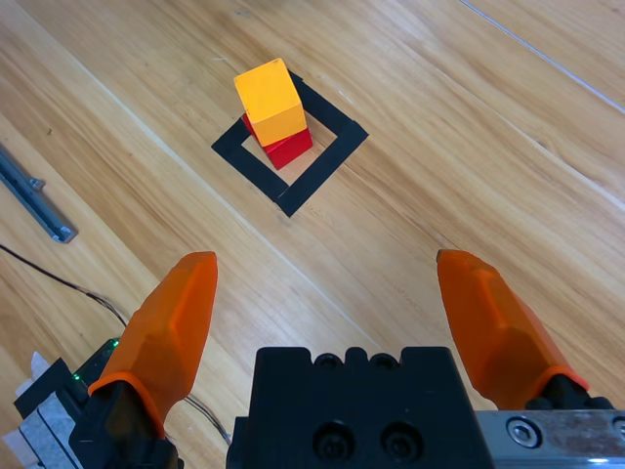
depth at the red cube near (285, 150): 31.9 centimeters.
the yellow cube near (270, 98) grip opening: 3.8 centimeters.
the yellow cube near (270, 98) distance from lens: 26.9 centimeters.
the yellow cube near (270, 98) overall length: 5.4 centimeters.
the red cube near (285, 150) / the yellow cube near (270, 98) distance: 5.7 centimeters.
